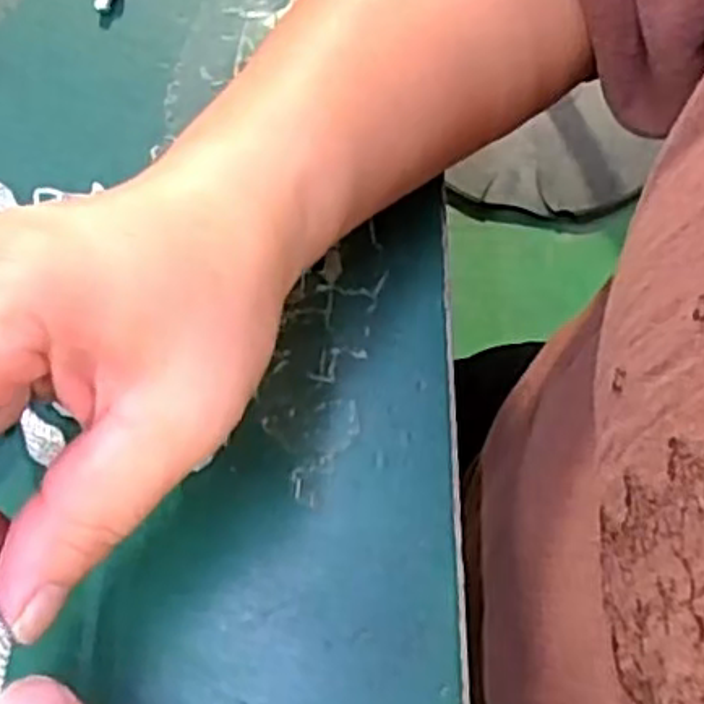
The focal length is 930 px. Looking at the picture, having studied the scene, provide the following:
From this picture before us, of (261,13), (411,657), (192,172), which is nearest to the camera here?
(192,172)

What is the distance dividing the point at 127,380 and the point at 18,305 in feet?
0.096

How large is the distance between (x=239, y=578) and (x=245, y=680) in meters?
0.025

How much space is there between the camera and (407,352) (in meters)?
0.285

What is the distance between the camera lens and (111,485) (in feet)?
0.634

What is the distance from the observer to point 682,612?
0.201 metres

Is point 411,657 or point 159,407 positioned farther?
point 411,657

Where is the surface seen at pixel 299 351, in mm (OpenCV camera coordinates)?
(-16, -1, 285)

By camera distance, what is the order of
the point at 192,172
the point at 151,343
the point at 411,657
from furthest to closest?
the point at 411,657
the point at 192,172
the point at 151,343

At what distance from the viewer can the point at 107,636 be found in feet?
0.843

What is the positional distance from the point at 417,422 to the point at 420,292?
0.042 metres

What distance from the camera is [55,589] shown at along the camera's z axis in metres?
0.195

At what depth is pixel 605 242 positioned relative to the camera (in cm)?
111.5

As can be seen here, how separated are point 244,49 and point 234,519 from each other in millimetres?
164

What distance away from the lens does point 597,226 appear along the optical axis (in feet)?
3.654

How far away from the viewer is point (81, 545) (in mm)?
194

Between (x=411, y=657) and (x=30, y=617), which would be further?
(x=411, y=657)

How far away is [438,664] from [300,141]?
0.454 ft

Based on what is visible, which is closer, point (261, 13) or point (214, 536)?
point (214, 536)

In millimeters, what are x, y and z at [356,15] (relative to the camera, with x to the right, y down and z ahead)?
(1, -93, 248)

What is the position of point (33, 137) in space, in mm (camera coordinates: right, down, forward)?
(-109, -73, 309)

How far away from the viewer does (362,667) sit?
25.4cm

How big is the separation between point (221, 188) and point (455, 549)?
12.1 centimetres
